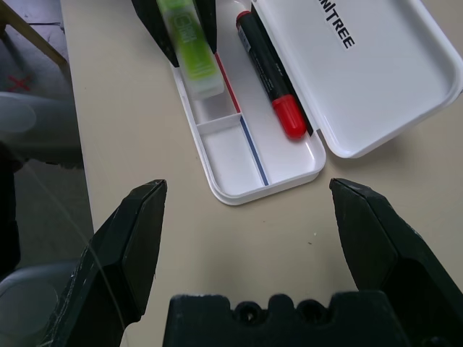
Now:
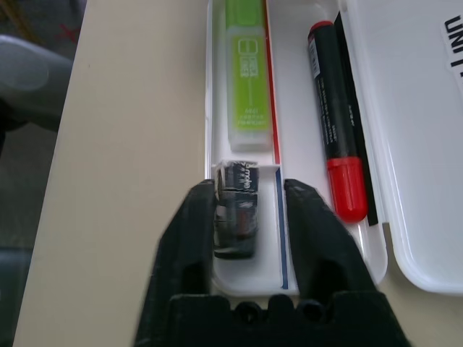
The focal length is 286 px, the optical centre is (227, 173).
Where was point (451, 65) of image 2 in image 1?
[326, 20]
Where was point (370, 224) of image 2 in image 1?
[310, 134]
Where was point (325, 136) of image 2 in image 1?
[266, 88]
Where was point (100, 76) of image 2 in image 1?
[97, 91]
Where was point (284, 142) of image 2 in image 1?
[240, 99]
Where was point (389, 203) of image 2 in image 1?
[317, 116]
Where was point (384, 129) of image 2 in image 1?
[302, 71]
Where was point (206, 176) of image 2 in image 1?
[194, 135]
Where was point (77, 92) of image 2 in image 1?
[83, 106]
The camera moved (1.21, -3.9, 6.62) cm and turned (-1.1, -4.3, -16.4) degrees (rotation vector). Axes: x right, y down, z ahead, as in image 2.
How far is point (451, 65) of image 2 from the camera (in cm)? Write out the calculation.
In image 1: (326, 20)
Lens distortion: small
With the camera's turn undone = (326, 20) rotated by (1.1, 4.3, 16.4) degrees = (394, 46)
Disparity in x = 394 - 451 = -57 px
Pixels from centre = 394 - 227 = 167 px
Depth = (focal length * move right - pixels from centre * move ahead) / disparity = (286 * 1.21 - 167 * 6.62) / (-57) = (346.06 - 1105.54) / (-57) = -759.48 / (-57) = 13.3 cm
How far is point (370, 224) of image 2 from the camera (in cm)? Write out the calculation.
In image 1: (310, 134)
Lens distortion: small
With the camera's turn undone = (310, 134) rotated by (1.1, 4.3, 16.4) degrees = (342, 156)
Disparity in y = 156 - 224 = -68 px
Pixels from centre = 156 - 173 = -17 px
Depth = (focal length * move down - pixels from centre * move ahead) / disparity = (286 * (-3.9) - (-17) * 6.62) / (-68) = (-1115.4 - (-112.54)) / (-68) = -1002.86 / (-68) = 14.7 cm
